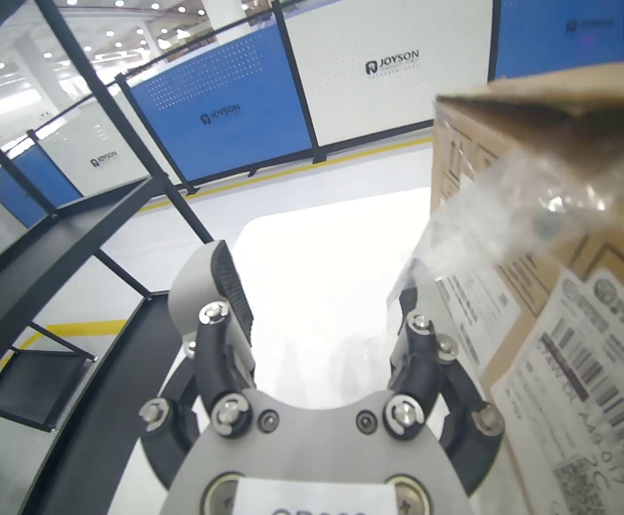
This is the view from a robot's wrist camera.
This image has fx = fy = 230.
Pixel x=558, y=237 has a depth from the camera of 0.071m.
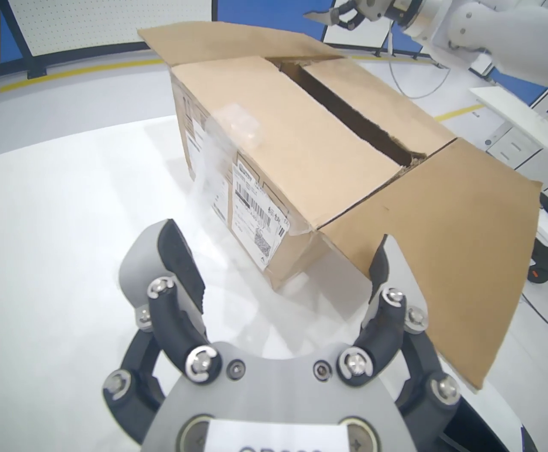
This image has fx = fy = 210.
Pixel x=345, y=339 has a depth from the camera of 0.252m.
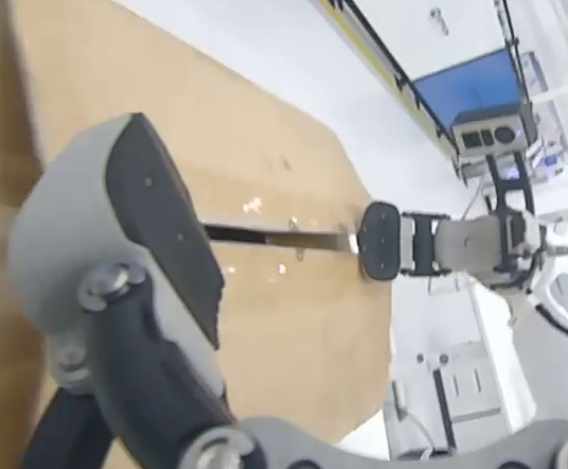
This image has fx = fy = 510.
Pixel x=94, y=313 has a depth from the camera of 0.088m.
